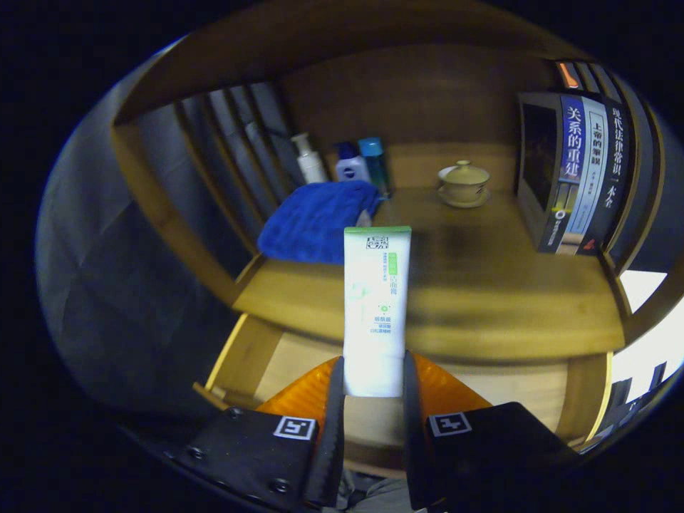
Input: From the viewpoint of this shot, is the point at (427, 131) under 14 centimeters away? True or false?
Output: false
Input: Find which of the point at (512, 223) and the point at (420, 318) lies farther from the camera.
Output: point at (512, 223)
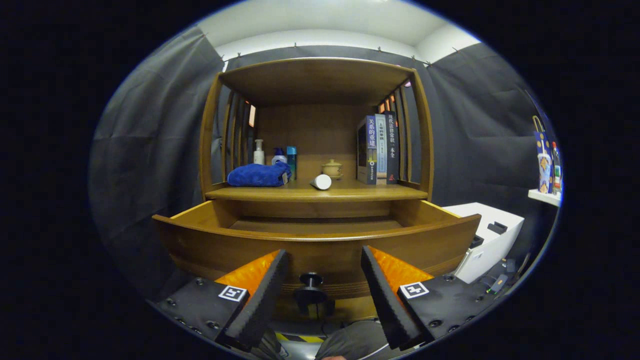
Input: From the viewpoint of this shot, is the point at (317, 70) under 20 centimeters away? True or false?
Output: false
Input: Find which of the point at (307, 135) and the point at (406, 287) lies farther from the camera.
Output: point at (307, 135)
